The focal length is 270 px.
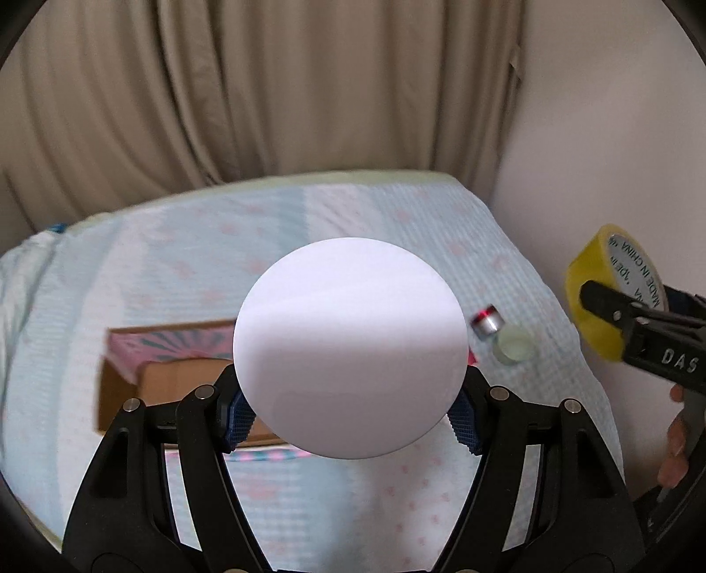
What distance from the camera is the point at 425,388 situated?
0.244 ft

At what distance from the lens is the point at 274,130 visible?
0.709 m

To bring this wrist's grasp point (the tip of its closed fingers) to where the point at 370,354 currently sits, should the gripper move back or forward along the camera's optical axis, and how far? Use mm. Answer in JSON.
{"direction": "back", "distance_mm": 53}

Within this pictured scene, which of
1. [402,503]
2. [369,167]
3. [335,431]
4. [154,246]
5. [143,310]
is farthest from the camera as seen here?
[369,167]

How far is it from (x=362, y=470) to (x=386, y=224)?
1.701ft

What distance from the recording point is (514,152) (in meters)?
0.702

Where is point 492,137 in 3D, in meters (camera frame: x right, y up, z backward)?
(0.446, 0.435, -0.716)

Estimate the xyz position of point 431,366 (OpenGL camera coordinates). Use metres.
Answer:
(0.023, -0.028, -0.076)

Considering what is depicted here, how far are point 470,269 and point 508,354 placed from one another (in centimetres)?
22.2

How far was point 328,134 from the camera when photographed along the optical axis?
71.4 cm

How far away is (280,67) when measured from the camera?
55.5 centimetres

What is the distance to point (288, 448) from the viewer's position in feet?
0.892

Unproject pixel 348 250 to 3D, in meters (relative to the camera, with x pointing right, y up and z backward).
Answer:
(-0.002, 0.007, -0.089)

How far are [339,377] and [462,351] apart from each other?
0.127ft

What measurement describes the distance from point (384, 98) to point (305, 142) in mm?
266

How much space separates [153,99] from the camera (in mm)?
507

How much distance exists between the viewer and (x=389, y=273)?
86 mm

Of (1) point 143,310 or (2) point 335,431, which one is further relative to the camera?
(1) point 143,310

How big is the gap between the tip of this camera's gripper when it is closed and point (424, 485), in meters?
0.271

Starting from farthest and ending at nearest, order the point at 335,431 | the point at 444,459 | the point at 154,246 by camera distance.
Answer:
the point at 154,246, the point at 444,459, the point at 335,431

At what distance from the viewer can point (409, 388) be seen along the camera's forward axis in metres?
0.074

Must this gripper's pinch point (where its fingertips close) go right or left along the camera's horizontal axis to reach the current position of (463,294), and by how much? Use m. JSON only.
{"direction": "right", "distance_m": 0.216}

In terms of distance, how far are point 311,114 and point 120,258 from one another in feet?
2.175

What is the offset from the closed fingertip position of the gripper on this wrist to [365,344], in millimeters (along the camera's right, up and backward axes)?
(4, 14, 52)

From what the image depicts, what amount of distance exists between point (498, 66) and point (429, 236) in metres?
0.589

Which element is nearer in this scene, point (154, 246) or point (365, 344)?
point (365, 344)
